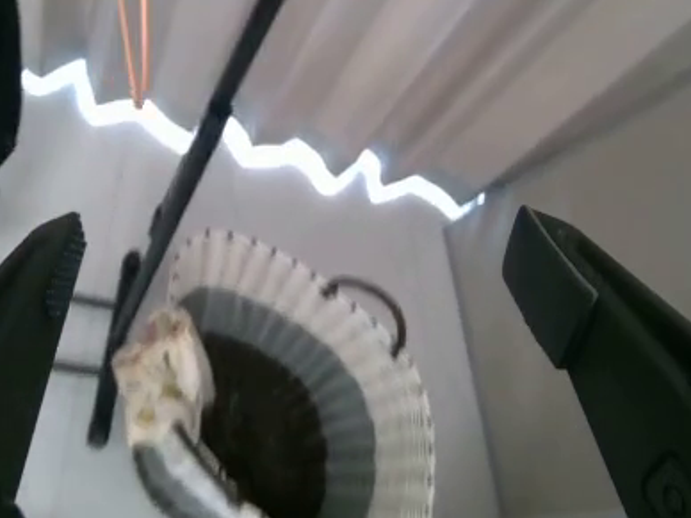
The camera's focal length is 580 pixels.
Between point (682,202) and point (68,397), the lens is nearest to point (68,397).
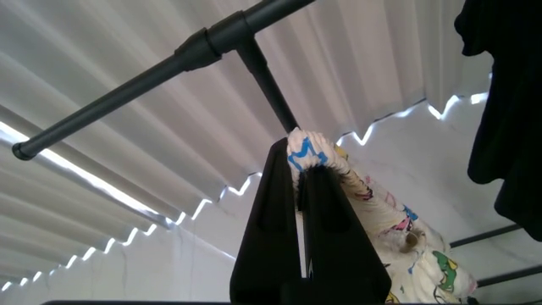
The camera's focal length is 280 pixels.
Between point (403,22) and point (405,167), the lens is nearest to point (403,22).
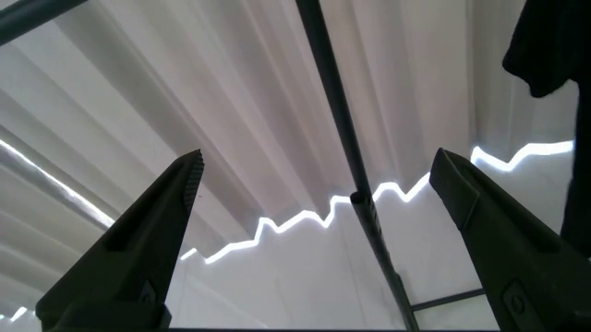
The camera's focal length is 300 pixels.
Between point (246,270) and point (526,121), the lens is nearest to point (526,121).
